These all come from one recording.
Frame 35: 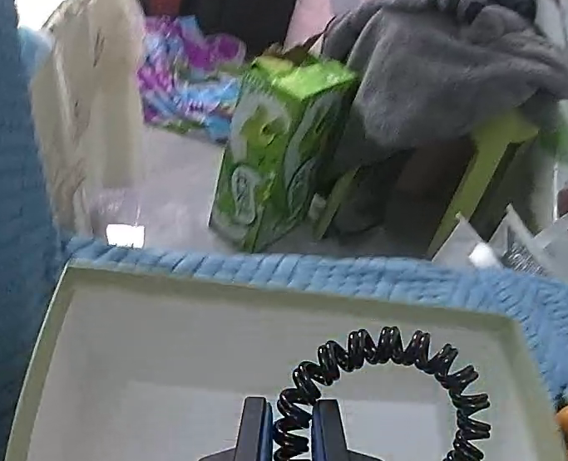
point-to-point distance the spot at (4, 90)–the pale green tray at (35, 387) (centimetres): 16
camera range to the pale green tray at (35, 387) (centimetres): 19
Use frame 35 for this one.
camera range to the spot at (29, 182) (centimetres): 29
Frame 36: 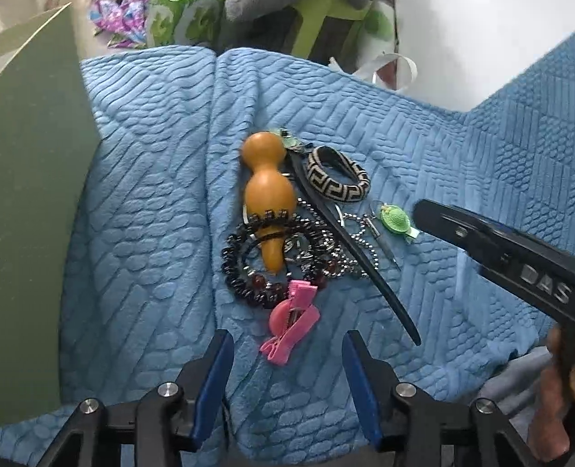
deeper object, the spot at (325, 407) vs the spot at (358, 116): spot at (358, 116)
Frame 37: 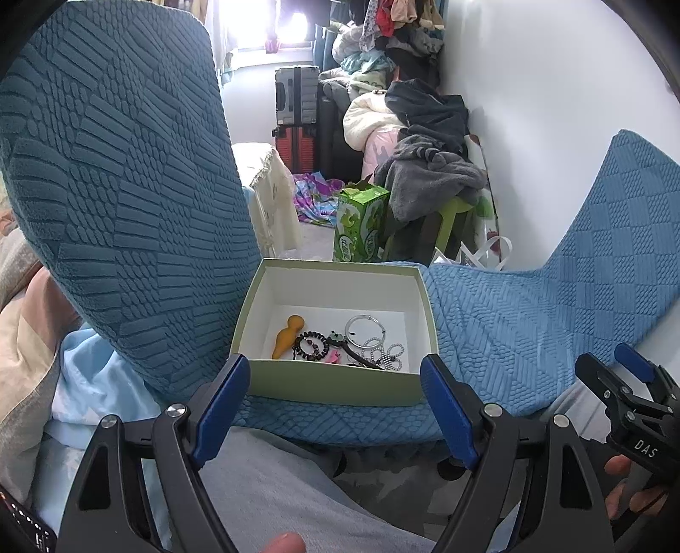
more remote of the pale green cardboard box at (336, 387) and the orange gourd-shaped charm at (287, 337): orange gourd-shaped charm
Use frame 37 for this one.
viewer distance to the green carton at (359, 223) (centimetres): 94
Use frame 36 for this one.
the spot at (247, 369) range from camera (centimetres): 13
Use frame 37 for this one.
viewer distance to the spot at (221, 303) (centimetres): 35
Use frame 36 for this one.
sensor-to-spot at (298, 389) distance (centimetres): 14
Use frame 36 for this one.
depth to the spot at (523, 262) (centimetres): 7
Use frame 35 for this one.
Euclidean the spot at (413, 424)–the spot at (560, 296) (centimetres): 24
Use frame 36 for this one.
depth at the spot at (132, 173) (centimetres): 16
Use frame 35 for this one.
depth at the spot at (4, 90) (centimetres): 24
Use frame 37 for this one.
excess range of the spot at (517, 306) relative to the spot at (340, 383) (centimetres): 20
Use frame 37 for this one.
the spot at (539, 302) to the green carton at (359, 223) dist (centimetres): 66
